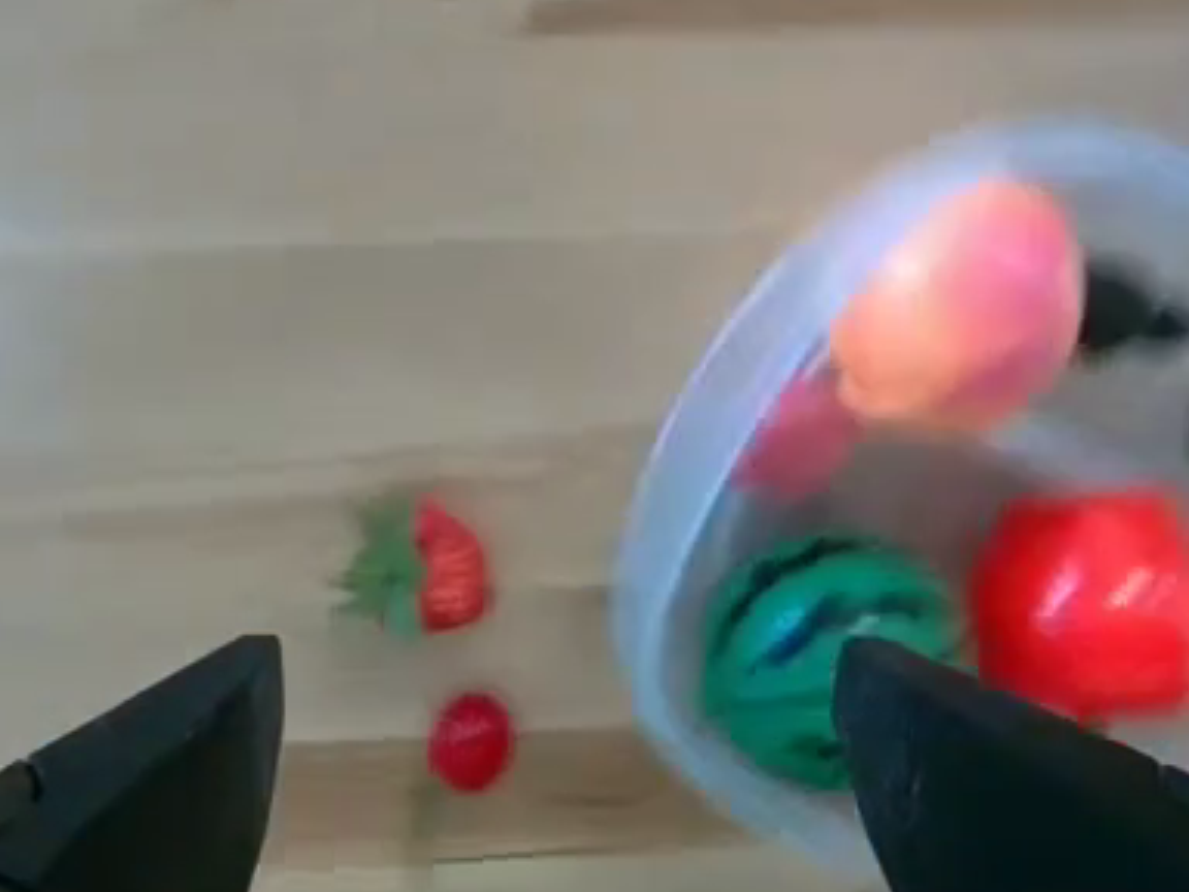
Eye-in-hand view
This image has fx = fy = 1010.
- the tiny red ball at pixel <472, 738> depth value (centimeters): 26.4
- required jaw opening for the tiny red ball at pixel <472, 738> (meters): 0.022
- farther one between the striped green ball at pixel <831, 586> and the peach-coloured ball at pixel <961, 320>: striped green ball
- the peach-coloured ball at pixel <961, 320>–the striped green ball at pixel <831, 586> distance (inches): 2.6
